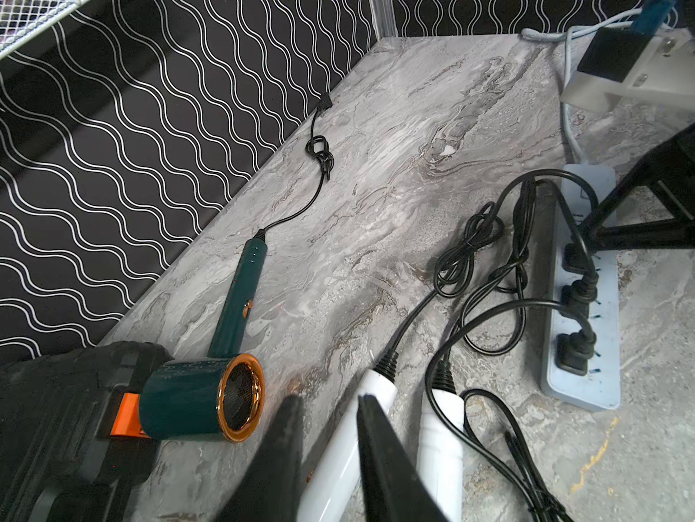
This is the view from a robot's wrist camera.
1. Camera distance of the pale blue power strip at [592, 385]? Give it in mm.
236 millimeters.
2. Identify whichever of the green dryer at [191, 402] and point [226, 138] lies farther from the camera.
Point [226, 138] is further away.
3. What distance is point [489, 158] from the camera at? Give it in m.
Close to 0.401 meters.
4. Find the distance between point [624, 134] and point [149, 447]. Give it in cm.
They're about 63.4 centimeters apart.
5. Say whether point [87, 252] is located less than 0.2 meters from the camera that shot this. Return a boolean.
False
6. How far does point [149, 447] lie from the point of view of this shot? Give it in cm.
Point [149, 447] sits about 31.3 centimeters away.
